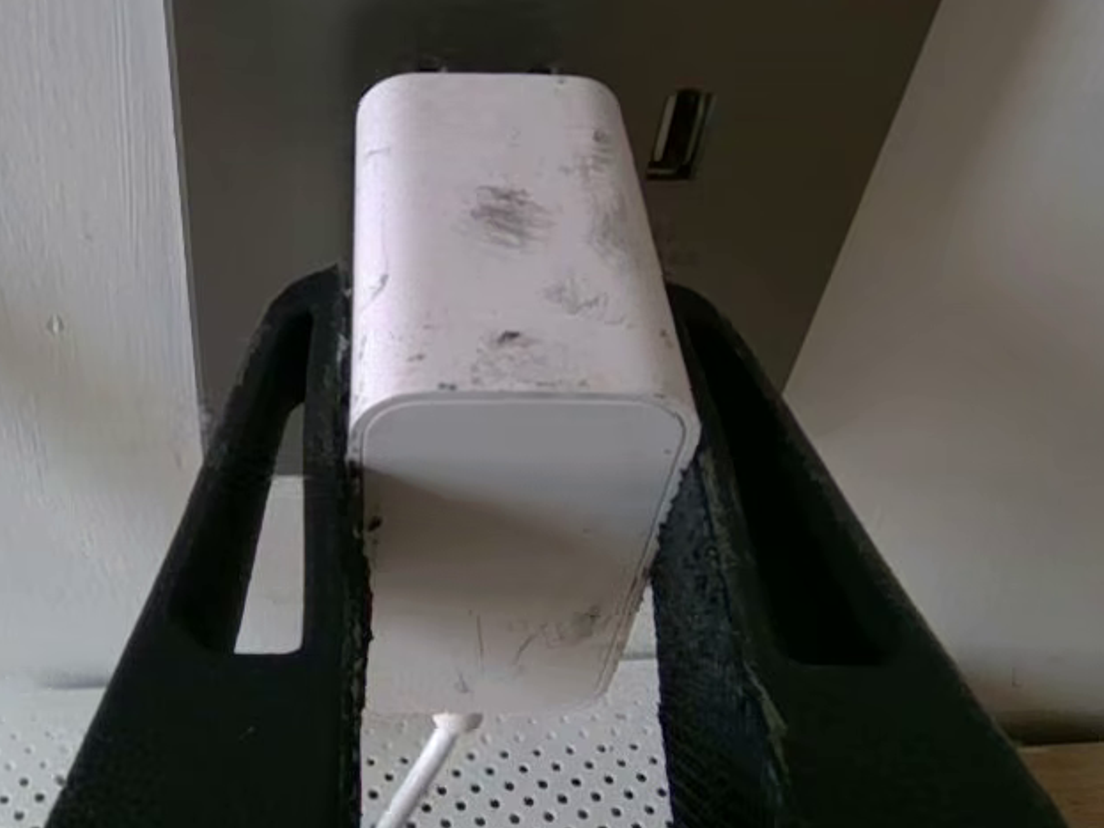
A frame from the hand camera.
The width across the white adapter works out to 28 millimeters.
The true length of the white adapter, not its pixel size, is 66 millimeters.
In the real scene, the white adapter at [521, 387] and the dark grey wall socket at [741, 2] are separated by 62 millimeters, point to point.
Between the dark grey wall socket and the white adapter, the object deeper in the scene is the dark grey wall socket.
